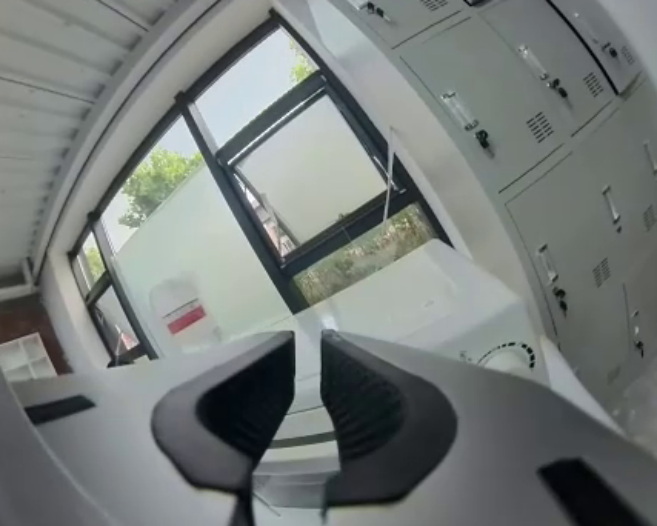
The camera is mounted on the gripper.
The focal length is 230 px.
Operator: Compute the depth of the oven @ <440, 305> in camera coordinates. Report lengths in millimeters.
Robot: 210 mm
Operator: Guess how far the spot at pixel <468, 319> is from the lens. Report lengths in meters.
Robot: 0.165 m
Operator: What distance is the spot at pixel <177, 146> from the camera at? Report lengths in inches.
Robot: 57.4 in
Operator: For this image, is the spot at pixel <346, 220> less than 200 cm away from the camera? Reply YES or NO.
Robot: YES
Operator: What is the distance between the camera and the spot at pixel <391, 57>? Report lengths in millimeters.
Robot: 442 mm
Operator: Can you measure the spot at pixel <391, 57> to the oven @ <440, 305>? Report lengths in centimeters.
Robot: 60.0 cm
